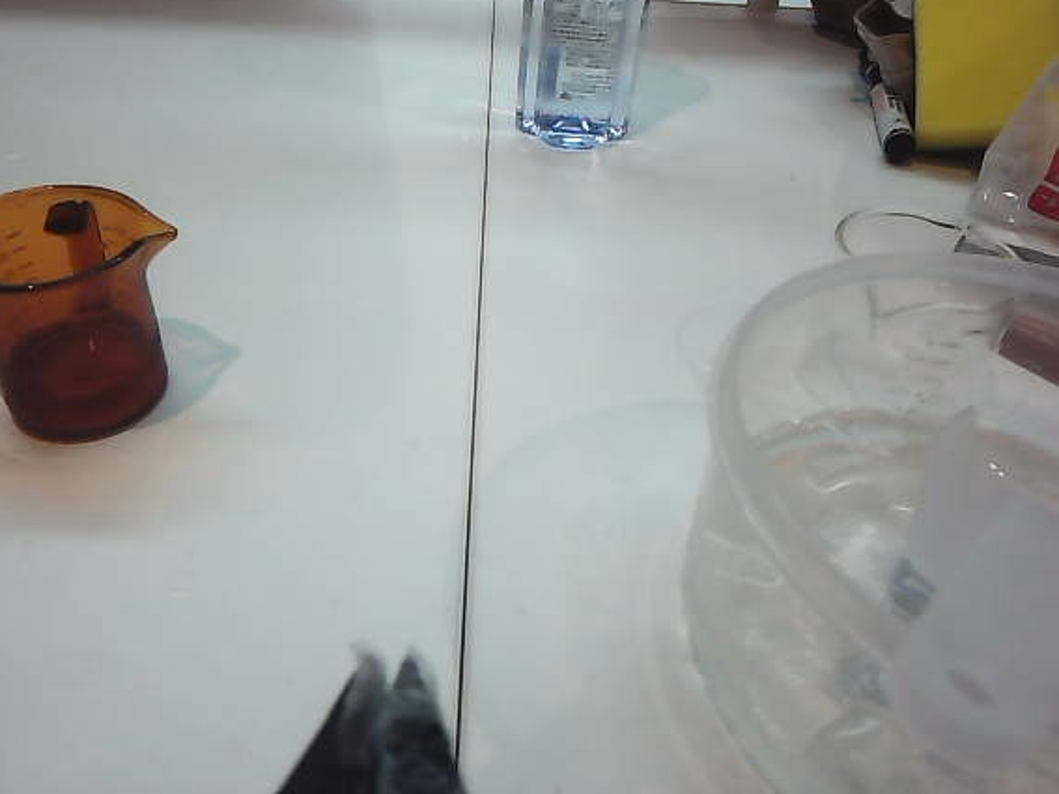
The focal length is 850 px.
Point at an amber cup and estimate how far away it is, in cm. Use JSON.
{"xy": [51, 309], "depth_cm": 23.8}
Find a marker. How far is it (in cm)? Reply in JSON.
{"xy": [891, 113], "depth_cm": 45.0}
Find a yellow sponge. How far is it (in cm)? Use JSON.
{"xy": [981, 43], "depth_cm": 42.2}
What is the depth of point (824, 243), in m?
0.376
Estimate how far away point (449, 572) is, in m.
0.237
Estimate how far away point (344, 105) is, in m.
0.469
